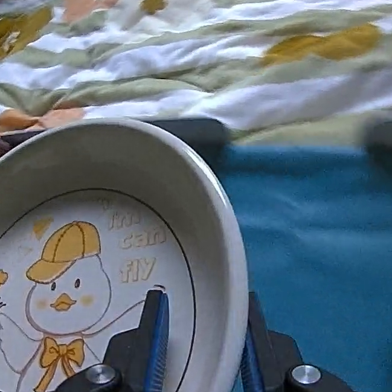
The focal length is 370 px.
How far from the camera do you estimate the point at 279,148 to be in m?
0.281

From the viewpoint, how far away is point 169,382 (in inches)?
4.17

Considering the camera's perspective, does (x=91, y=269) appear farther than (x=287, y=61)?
No

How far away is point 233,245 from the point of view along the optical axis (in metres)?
0.099

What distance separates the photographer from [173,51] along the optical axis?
0.692 m

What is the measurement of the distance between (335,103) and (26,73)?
28.02 inches

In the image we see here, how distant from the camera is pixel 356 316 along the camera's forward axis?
20.1 centimetres

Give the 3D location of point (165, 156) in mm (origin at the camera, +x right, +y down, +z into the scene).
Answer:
(-11, -14, 129)

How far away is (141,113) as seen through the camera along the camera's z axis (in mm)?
652

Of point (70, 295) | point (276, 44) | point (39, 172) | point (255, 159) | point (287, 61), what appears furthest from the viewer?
point (276, 44)

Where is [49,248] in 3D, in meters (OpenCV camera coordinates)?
(-0.065, 0.023, 0.153)

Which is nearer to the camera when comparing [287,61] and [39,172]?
[39,172]

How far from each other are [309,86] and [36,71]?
2.130 ft

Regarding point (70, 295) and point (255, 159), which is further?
point (255, 159)

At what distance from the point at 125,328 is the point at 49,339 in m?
0.037

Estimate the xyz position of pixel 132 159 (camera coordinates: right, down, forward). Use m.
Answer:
(-0.025, -0.014, 0.142)

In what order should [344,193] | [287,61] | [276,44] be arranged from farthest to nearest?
[276,44] → [287,61] → [344,193]

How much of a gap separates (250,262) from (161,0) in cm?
76.2

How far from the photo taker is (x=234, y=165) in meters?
0.287

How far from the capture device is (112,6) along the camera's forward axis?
0.853 m

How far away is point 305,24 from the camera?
2.005 feet

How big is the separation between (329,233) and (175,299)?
5.86 inches

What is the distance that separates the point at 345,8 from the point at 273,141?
35.0cm
